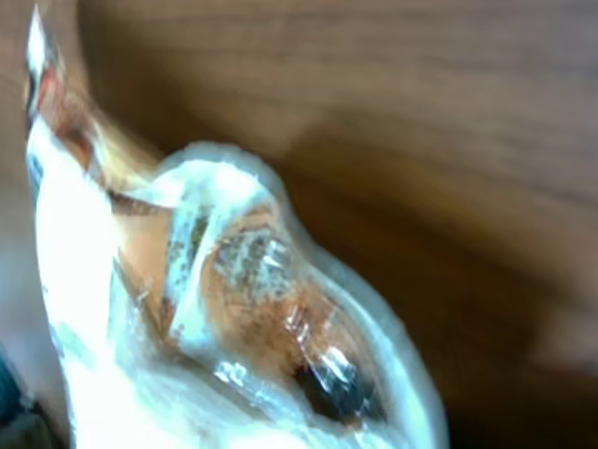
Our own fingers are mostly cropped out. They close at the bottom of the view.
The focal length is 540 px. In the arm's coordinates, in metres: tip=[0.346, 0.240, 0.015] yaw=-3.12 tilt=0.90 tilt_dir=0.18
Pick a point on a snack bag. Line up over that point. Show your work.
Snack bag: at (254, 399)
Where the gripper would land: (235, 443)
Gap right in the picture ≈ 0.000 m
Gap up in the picture ≈ 0.010 m
Picture right, in the arm's axes = (cos(yaw), sin(yaw)) = (cos(-3.12), sin(-3.12)) = (-1.000, -0.022)
Picture up, in the arm's axes = (-sin(yaw), cos(yaw)) = (0.022, -1.000)
Move = gap right × picture right + gap up × picture up = 0.000 × (-1.000, -0.022) + 0.010 × (0.022, -1.000) = (0.000, -0.010) m
Target = tip + move = (0.346, 0.240) + (0.000, -0.010) = (0.346, 0.230) m
Length of the move = √(0.000² + (-0.010)²) = 0.010 m
Lined up already (within 0.02 m)? 0.010 < 0.02, so yes
